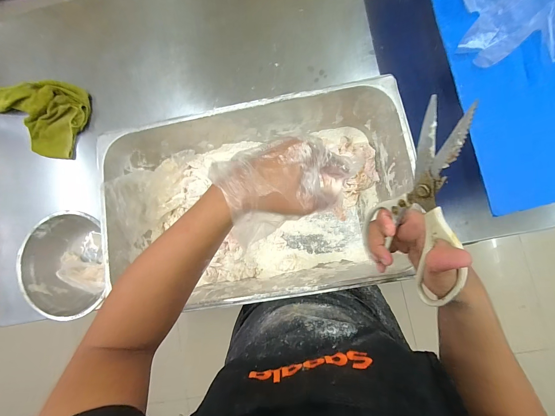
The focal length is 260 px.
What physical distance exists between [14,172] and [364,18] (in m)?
0.914

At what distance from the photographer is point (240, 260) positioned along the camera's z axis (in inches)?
20.21

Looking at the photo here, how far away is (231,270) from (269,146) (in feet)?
1.077

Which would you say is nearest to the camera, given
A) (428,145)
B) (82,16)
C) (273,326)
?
(428,145)

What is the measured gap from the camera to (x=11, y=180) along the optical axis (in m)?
0.630

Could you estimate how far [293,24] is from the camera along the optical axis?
59.4cm

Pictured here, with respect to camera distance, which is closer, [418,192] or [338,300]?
[418,192]

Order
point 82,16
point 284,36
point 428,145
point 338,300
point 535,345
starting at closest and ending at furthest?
point 428,145 → point 338,300 → point 284,36 → point 82,16 → point 535,345

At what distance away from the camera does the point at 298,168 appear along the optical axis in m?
0.257

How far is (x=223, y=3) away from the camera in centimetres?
62.5

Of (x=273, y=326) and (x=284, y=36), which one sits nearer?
(x=273, y=326)

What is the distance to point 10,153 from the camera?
0.633 m

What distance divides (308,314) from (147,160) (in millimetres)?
428

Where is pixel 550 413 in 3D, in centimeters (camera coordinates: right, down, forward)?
(119.9, 90.3, 114.1)

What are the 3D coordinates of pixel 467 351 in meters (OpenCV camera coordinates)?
(0.210, 0.159, 0.286)

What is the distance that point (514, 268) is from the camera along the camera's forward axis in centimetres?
124.3

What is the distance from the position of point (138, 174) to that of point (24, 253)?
29.3cm

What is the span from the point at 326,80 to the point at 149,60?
1.375ft

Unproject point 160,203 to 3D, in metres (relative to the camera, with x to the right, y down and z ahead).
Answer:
(-0.236, -0.009, 0.521)

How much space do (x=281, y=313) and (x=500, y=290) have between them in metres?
1.452

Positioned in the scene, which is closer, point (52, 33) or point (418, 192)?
point (418, 192)

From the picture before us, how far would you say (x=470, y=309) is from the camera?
0.268 m

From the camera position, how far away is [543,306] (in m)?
1.276
